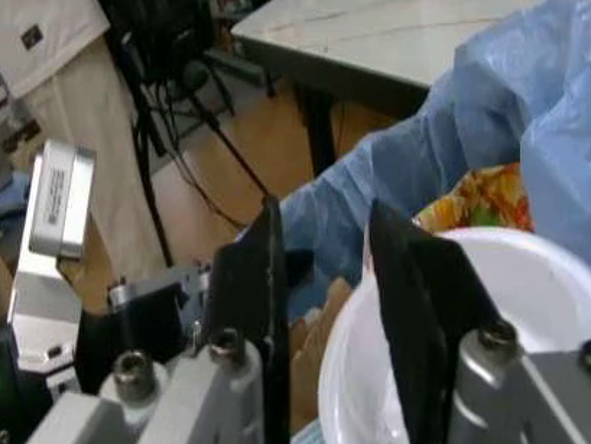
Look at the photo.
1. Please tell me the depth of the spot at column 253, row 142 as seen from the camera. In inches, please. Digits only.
99.9
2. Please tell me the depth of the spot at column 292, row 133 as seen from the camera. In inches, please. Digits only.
94.7
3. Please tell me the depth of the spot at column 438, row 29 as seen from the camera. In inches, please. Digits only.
17.2
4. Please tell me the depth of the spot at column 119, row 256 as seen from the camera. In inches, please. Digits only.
52.0
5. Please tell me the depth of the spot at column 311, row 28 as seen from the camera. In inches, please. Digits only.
24.2
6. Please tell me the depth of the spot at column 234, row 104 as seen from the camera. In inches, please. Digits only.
122.4
